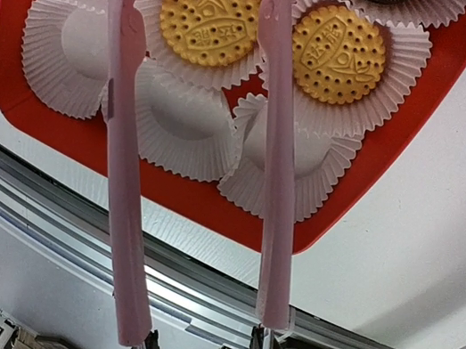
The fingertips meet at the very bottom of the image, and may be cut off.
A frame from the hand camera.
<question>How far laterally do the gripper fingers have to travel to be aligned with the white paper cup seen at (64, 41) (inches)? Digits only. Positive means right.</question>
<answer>-3.3</answer>
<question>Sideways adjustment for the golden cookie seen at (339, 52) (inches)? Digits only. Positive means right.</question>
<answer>2.5</answer>
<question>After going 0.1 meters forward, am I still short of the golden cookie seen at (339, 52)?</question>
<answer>No.</answer>
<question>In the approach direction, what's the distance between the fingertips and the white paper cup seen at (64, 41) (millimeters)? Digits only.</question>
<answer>123</answer>
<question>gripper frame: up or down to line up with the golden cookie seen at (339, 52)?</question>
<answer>up</answer>
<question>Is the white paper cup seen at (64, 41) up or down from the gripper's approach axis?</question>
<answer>up</answer>
